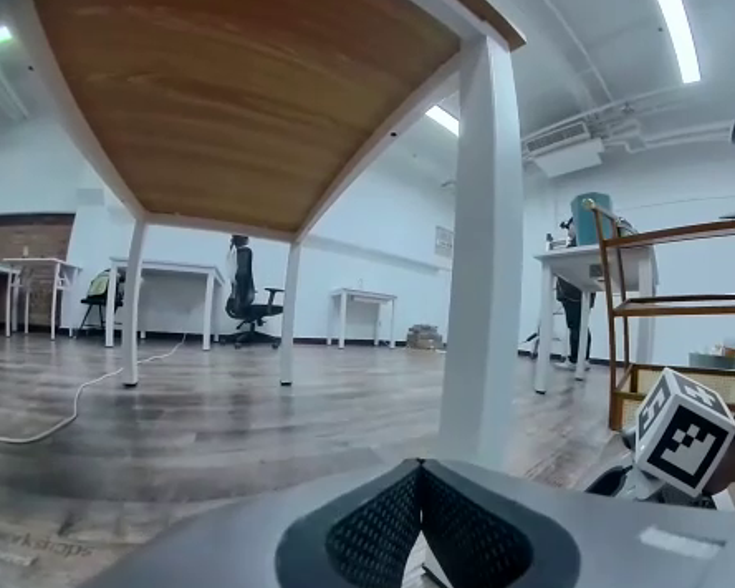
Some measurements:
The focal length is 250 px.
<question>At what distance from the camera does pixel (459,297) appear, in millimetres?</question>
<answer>222</answer>
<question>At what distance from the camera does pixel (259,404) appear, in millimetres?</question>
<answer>820</answer>
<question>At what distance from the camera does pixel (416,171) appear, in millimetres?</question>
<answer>4268</answer>
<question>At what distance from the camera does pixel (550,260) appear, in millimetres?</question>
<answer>1097</answer>
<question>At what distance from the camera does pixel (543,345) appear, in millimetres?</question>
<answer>1089</answer>
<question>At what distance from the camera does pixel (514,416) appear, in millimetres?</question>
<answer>724</answer>
